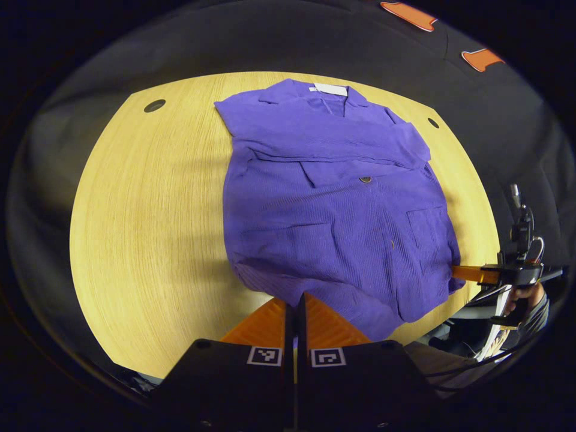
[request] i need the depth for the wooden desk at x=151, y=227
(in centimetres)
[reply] About 23.3 cm from the camera.
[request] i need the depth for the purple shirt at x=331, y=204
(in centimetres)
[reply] About 28.0 cm from the camera.
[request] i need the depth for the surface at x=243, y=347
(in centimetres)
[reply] About 6.7 cm from the camera.
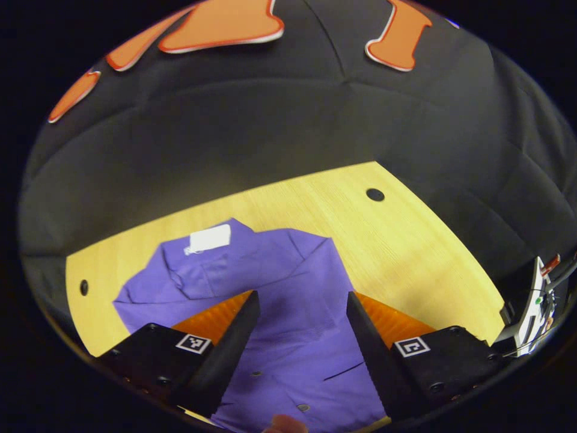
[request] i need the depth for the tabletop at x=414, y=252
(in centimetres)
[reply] About 36.4 cm from the camera.
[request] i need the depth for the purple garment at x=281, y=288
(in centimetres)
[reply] About 30.3 cm from the camera.
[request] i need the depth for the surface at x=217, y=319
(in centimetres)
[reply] About 9.9 cm from the camera.
